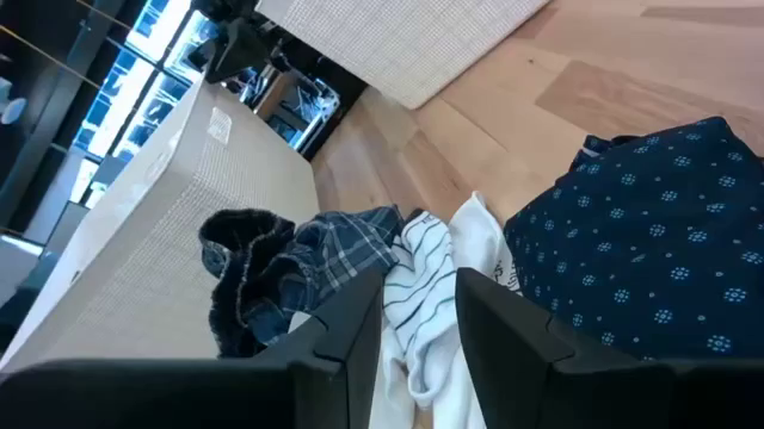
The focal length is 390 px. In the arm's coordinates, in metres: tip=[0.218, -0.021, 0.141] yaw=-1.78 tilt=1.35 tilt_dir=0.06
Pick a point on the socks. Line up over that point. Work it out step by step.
Socks: at (436, 273)
Spot straight below the gripper: (651, 421)
Error right in the image ≈ -0.090 m
Error up in the image ≈ 0.133 m
Image right, in the arm's axes = (cos(yaw), sin(yaw)) = (cos(-1.78), sin(-1.78)) = (-0.208, -0.978)
Image up, in the arm's axes = (-sin(yaw), cos(yaw)) = (0.978, -0.208)
Move = error right · image right + error up · image up = -0.090 · (-0.208, -0.978) + 0.133 · (0.978, -0.208) = (0.149, 0.060) m
New position = tip + move = (0.218, -0.021) + (0.149, 0.060) = (0.367, 0.039) m
Distance to move = √(0.149² + 0.060²) = 0.161 m
Already lined up (within 0.02 m)? 0.161 ≥ 0.02, so no
